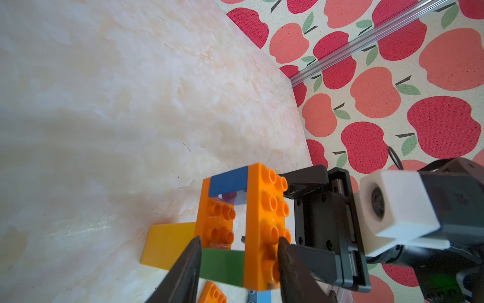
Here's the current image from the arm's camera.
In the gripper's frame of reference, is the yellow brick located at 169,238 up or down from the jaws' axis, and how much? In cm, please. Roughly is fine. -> down by 4
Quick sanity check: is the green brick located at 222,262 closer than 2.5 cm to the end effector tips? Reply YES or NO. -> YES
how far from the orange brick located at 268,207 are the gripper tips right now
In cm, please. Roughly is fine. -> 3
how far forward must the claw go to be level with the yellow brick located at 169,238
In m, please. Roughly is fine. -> 0.03
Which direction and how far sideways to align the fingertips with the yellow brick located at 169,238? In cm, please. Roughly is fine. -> left by 6
